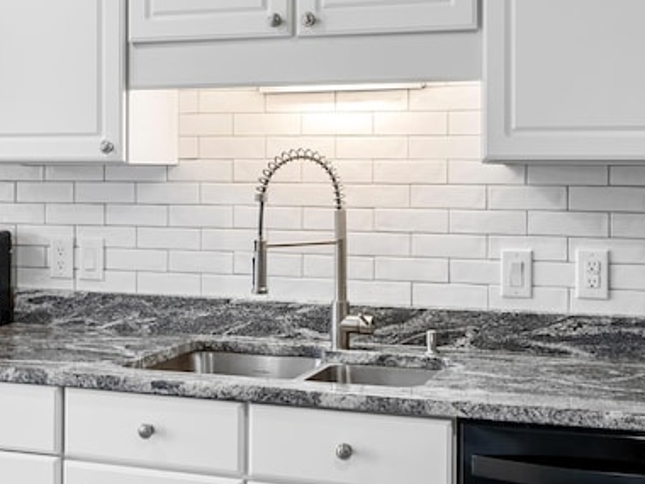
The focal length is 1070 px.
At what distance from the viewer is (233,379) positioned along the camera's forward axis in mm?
2305

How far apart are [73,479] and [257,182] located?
0.93m

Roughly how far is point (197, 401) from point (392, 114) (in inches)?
36.9

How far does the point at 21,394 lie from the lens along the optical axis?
2442mm

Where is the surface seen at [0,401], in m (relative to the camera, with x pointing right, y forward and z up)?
(-0.74, 2.46, -0.36)

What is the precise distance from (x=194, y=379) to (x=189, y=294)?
27.6 inches

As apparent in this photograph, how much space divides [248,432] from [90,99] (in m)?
0.96

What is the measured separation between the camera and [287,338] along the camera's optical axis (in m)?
2.88

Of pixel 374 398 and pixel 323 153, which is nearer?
pixel 374 398

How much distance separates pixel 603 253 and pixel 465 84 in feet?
1.77

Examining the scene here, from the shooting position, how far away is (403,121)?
2.77 m

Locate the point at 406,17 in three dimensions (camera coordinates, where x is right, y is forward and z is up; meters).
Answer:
(0.19, 2.41, 0.50)

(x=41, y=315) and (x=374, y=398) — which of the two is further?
(x=41, y=315)

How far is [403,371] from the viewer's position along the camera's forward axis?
8.67 feet

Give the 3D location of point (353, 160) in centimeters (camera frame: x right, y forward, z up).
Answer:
(8, 282, 21)

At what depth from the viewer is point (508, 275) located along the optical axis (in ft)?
8.86

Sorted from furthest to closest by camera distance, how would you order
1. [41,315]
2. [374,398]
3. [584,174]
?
[41,315] > [584,174] > [374,398]

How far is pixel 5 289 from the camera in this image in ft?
10.2

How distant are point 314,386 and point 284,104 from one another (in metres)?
0.91

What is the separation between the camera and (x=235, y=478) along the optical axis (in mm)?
2286

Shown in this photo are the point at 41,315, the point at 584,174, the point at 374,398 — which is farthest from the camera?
the point at 41,315

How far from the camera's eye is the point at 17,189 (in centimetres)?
315
